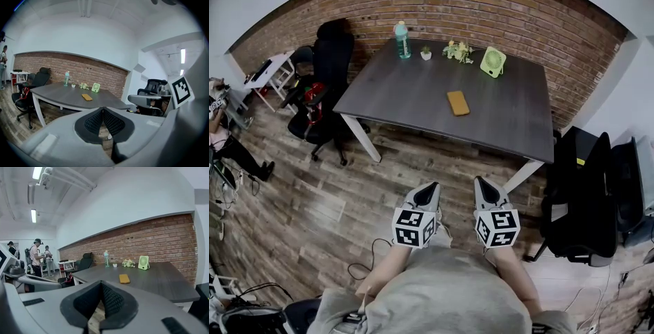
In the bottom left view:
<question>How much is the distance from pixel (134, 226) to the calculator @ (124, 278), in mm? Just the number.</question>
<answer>908</answer>
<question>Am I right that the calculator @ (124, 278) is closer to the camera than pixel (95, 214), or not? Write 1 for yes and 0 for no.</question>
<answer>1</answer>
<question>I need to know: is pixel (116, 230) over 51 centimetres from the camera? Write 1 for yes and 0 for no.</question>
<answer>1</answer>
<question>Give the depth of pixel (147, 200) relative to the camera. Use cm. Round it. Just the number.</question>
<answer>73</answer>
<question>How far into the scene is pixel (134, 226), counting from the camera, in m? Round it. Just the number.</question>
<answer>1.04</answer>
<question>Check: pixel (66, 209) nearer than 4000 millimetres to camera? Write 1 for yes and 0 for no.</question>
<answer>1</answer>
